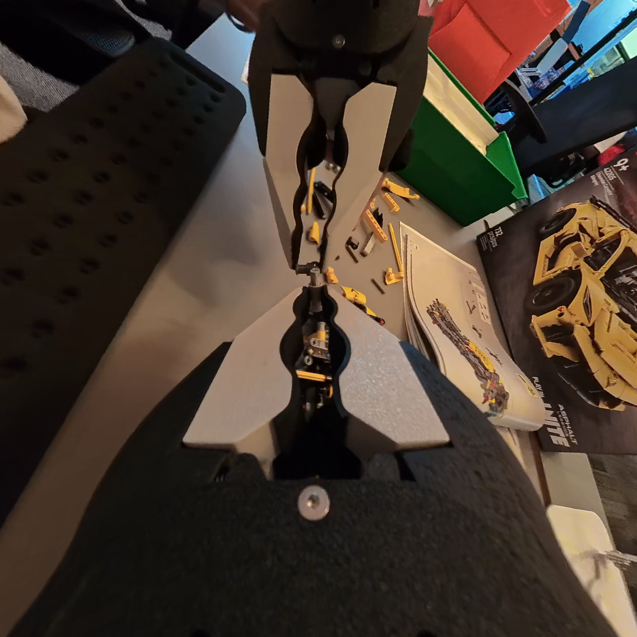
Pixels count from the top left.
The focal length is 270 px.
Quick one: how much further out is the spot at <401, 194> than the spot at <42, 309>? Approx. 29.0 centimeters.
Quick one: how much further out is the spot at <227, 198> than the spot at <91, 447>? Approx. 10.9 centimeters.
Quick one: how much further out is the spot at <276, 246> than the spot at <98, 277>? Approx. 10.4 centimeters.
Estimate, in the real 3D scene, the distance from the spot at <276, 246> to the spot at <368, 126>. Approx. 14.4 centimeters.
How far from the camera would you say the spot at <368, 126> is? Approx. 14.2 centimeters.
